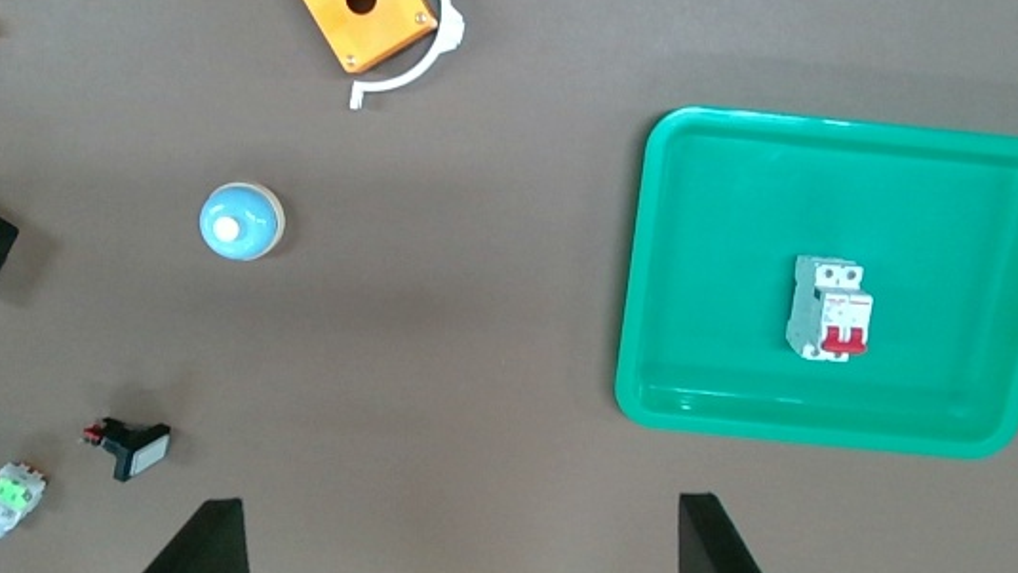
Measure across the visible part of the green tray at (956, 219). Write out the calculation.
Real size ≈ 26.2 cm
Edges: (832, 443), (864, 123)
Size in the image = √((864 - 832)² + (443 - 123)²) = 322 px
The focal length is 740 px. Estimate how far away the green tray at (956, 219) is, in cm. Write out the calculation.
Depth = focal length · real size / size in the image = 740 · 26.2 / 322 = 60.2 cm
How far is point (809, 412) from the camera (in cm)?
61.8
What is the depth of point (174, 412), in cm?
65.3
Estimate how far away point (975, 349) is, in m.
0.61
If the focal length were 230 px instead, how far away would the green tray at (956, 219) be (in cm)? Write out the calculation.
Depth = focal length · real size / size in the image = 230 · 26.2 / 322 = 18.7 cm
